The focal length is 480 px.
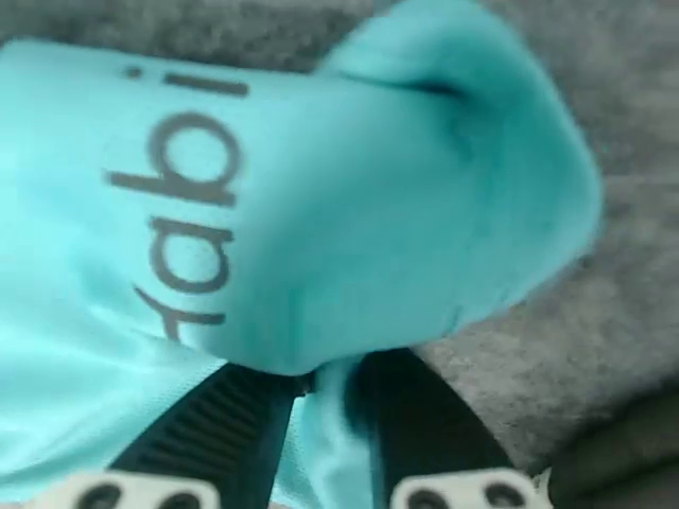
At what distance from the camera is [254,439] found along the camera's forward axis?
89mm

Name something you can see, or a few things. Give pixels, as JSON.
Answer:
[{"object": "teal shirt", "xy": [318, 212]}]

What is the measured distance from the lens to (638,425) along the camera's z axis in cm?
12.9

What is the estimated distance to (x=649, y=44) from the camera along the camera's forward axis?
0.077 m

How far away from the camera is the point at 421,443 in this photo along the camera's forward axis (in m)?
0.086

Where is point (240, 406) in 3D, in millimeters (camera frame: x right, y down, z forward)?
(-22, 30, 96)

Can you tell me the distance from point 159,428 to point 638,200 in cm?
9.9

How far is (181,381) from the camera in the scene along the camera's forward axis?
130 millimetres

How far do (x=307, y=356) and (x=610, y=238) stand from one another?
2.79 inches

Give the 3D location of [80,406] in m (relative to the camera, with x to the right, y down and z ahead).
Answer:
(-0.076, 0.043, 0.136)

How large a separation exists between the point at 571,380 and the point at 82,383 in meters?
0.131

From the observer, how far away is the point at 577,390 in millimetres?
126

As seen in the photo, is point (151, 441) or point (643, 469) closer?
point (151, 441)

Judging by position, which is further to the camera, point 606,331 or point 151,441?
point 606,331

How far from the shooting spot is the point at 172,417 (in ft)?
0.290

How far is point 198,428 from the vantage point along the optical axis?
0.087 meters

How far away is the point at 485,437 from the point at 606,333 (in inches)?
1.84

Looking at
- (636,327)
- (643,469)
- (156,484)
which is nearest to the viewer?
(156,484)
